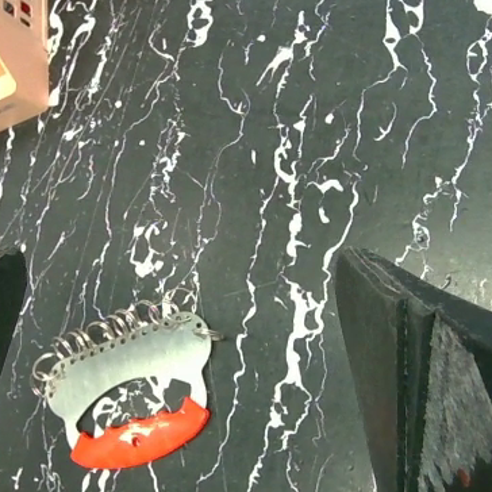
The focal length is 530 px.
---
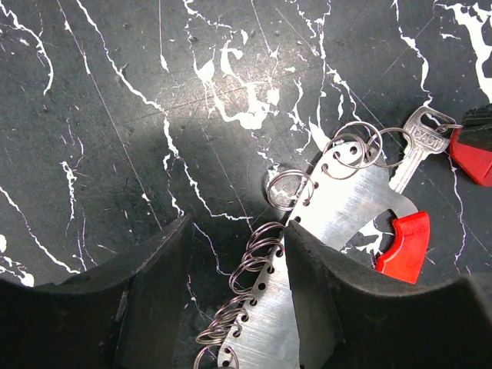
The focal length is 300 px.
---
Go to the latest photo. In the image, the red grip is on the right.
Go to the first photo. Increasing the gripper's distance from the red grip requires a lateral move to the right.
